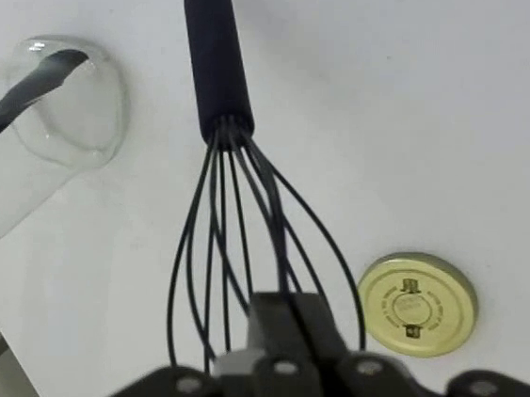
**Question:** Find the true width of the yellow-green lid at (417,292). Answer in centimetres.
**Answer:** Something like 6.2cm.

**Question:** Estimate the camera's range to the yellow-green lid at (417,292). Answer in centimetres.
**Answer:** About 39.7cm.

